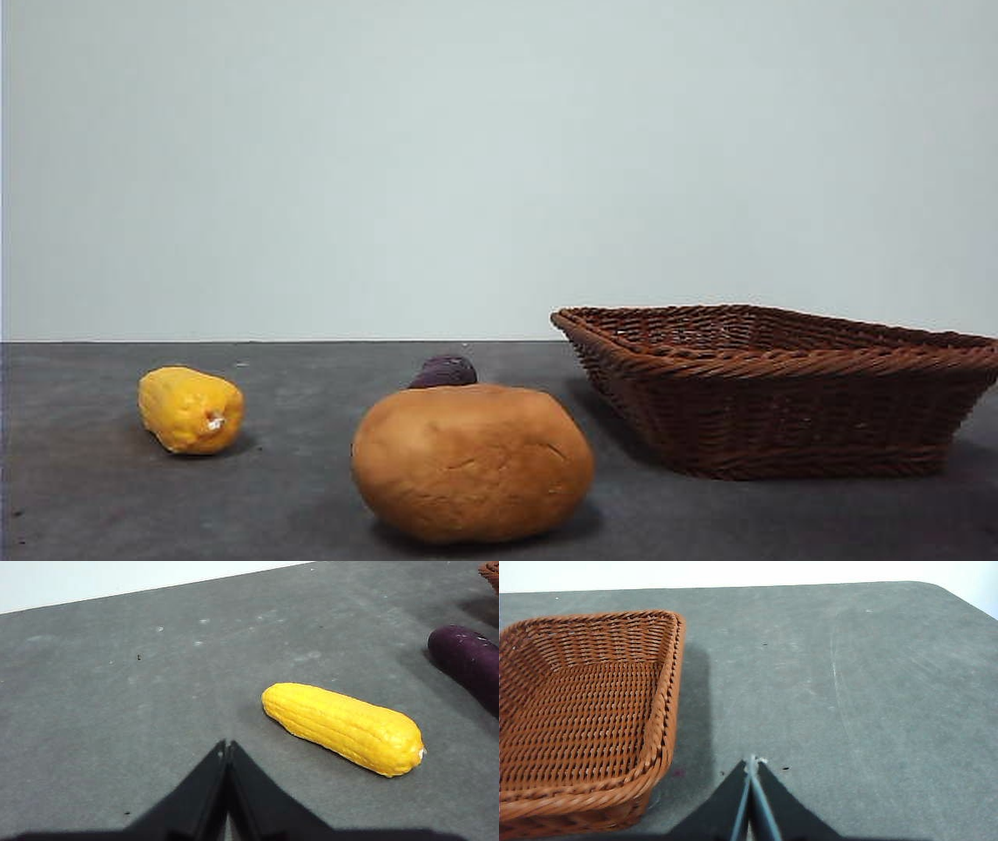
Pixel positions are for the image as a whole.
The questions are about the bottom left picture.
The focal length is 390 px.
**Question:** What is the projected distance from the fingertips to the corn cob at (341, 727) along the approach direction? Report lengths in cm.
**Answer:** 14.0 cm

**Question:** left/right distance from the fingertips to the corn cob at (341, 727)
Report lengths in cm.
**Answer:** right: 8.3 cm

